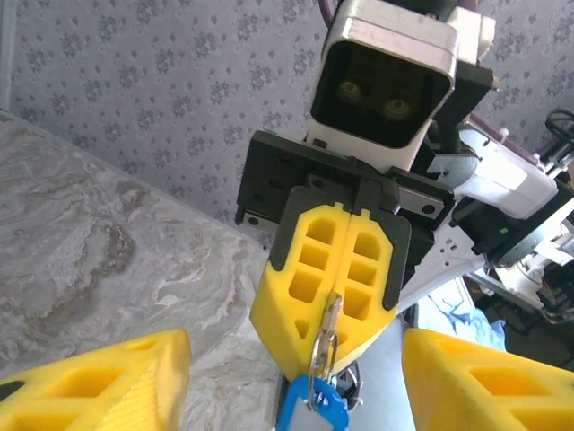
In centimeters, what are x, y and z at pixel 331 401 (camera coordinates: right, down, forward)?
(1.3, 5.9, 11.0)

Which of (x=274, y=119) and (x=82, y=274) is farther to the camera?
(x=274, y=119)

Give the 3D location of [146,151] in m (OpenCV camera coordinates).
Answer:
(-0.316, -0.141, 0.767)

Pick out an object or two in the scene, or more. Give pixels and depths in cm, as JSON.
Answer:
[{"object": "bench", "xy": [108, 251], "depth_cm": 55.9}]

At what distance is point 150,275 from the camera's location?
567 millimetres

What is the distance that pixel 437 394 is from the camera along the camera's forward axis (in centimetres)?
7.3

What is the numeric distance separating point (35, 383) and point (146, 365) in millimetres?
19

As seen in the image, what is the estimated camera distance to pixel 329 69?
0.383ft

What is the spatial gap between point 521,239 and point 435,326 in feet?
1.643

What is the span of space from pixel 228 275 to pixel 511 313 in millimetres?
2840

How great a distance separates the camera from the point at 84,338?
445 mm

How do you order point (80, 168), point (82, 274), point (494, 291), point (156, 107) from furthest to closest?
point (494, 291) → point (156, 107) → point (80, 168) → point (82, 274)

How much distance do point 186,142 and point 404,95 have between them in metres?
0.687

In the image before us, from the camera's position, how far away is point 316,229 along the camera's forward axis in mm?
141

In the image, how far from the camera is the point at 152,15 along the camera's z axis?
0.626m

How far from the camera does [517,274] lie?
128.3cm

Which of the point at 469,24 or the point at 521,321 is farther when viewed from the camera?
the point at 521,321

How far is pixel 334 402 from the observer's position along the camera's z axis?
0.111m
